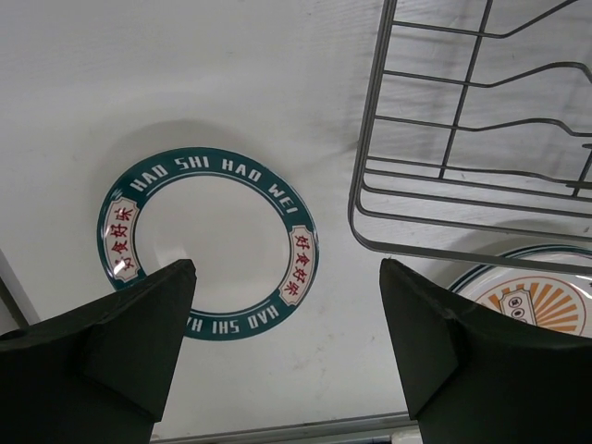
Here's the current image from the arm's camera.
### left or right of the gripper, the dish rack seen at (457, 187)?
Right

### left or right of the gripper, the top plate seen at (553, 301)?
Right

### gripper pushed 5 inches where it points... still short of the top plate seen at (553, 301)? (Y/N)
N

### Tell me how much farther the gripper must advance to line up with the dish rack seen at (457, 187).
5.4 inches

